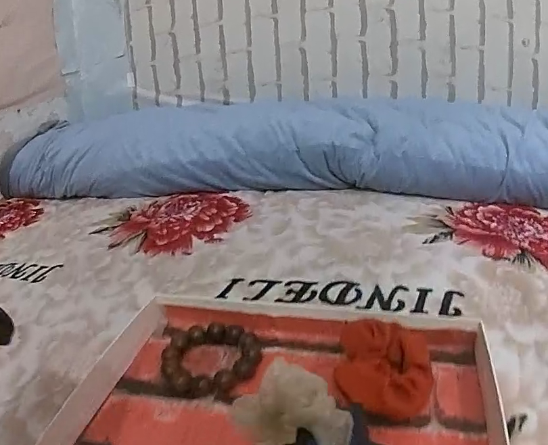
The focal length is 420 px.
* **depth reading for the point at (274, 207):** 73.5 centimetres.
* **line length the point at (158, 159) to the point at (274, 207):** 30.3 centimetres.
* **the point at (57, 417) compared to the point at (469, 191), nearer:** The point at (57, 417).
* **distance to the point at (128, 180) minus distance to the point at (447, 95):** -16.0 centimetres.
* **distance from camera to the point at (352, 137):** 76.9 centimetres.
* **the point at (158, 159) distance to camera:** 86.8 centimetres.
